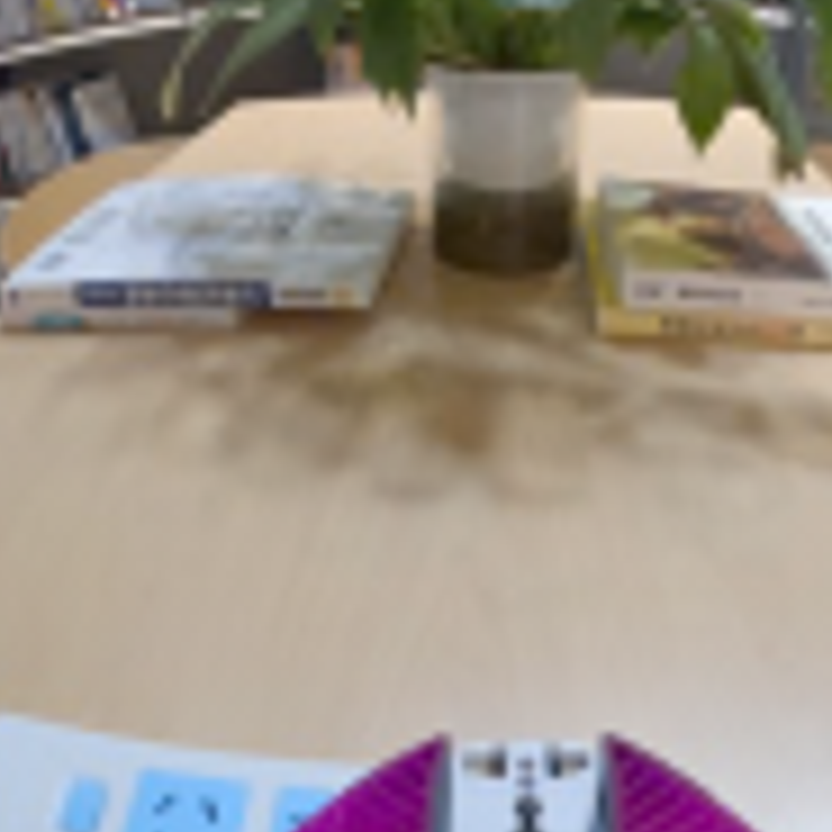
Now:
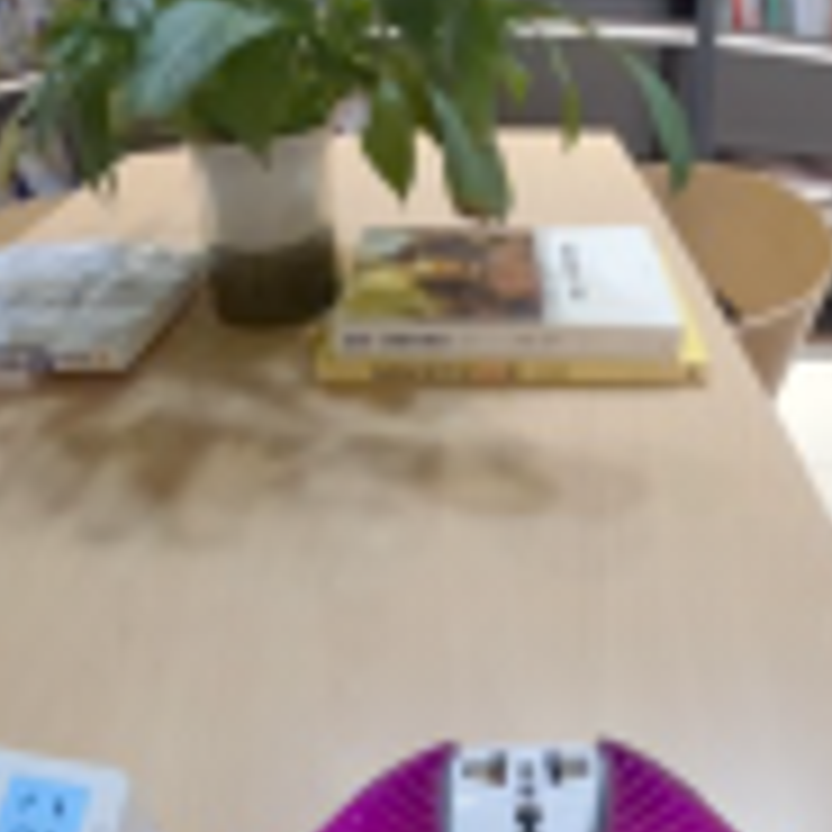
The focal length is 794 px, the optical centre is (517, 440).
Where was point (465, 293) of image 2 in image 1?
[744, 250]
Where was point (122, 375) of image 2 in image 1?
[362, 315]
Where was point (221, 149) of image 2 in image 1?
[485, 76]
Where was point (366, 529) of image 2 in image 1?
[721, 484]
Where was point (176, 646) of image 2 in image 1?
[560, 618]
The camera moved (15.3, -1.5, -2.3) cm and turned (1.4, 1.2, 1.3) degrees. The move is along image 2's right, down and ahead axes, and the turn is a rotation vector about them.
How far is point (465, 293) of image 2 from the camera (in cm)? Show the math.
In image 1: (744, 250)
Lens distortion: too large to triangulate
Depth: about 48.1 cm
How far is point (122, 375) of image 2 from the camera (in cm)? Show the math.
In image 1: (362, 315)
Lens distortion: too large to triangulate
Depth: about 47.5 cm
